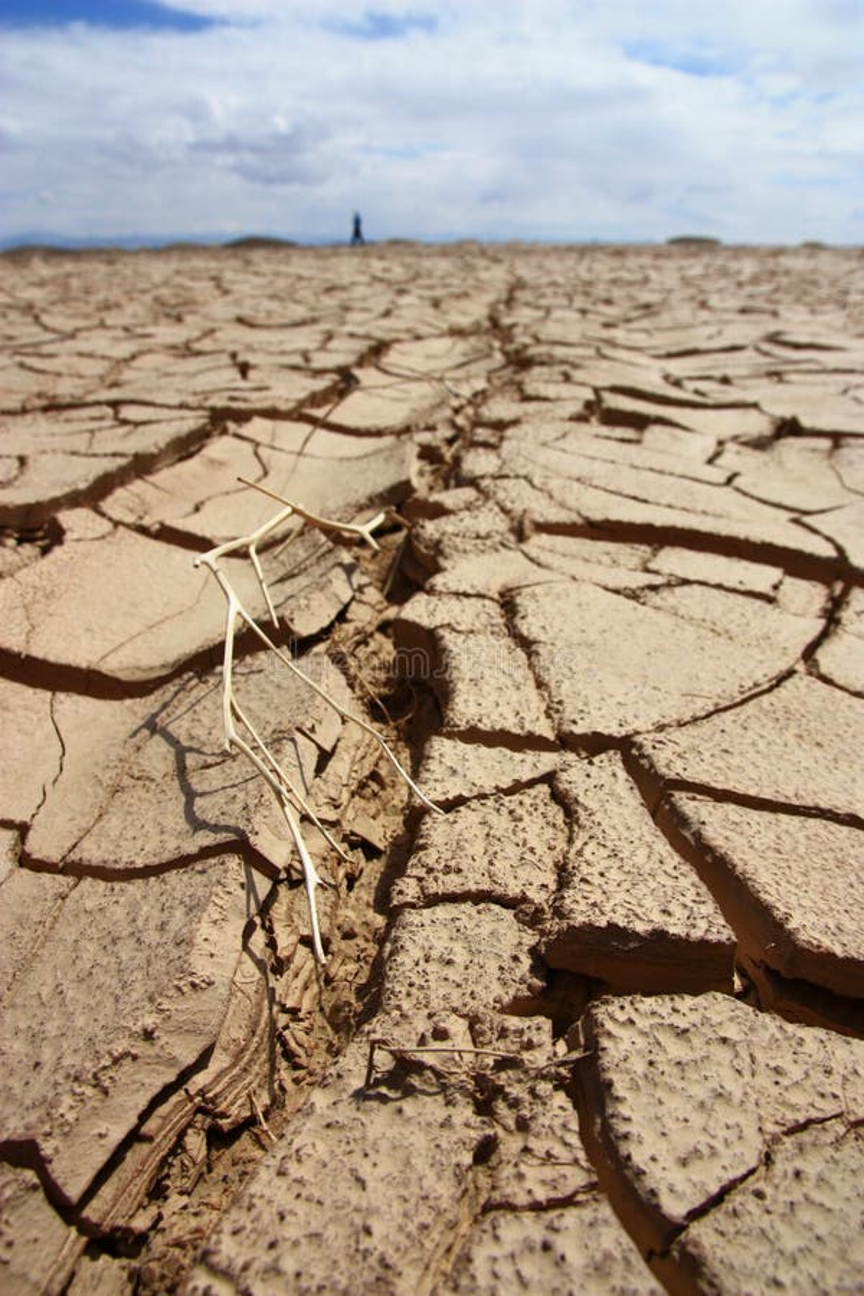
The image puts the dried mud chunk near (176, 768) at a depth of fifty-four centimetres.
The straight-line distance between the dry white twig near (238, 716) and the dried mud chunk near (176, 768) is four centimetres.
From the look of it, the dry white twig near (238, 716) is fifty-six centimetres from the camera.
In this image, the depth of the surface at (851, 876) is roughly forty-six centimetres.
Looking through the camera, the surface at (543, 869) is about forty-seven centimetres away.
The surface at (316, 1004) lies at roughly forty-five centimetres from the camera.
